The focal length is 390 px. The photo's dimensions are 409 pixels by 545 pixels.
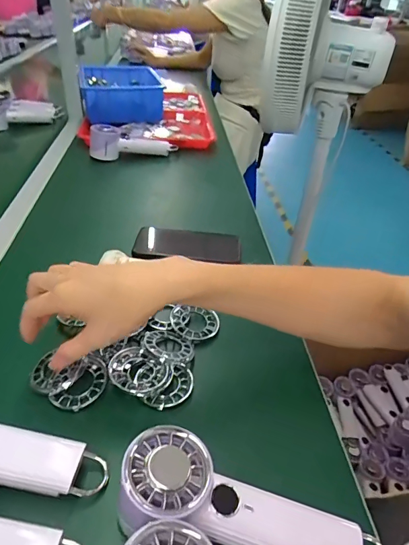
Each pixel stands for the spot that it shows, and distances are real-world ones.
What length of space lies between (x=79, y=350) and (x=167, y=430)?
0.356ft

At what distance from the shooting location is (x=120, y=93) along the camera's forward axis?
39.39 inches

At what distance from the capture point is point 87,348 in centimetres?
34.1

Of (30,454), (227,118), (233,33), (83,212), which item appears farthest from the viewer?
(227,118)

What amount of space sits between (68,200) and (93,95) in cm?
29.2

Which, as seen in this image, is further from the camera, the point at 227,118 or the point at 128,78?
the point at 227,118

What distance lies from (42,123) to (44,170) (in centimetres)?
23.2

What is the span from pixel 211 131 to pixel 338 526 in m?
0.922

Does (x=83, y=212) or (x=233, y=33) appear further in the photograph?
(x=233, y=33)

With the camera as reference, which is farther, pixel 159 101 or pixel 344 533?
pixel 159 101

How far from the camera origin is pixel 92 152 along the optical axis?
878 millimetres

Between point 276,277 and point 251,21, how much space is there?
4.863ft

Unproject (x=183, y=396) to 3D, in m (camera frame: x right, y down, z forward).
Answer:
(-0.021, 0.123, 0.389)

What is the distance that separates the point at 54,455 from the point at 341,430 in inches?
39.17

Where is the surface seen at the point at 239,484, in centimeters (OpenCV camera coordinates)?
(2.6, 15.5, 28.9)

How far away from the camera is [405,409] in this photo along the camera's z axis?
1102 millimetres

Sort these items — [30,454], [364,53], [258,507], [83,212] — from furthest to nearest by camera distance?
[83,212] > [364,53] > [30,454] > [258,507]

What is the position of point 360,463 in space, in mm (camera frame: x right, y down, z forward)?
(405, 496, 1018)

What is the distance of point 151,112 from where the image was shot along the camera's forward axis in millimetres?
1003

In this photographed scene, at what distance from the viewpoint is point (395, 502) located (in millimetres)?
608

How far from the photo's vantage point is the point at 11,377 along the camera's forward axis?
31.73 inches

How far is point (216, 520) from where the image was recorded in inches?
10.45

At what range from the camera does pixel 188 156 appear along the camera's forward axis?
930 mm
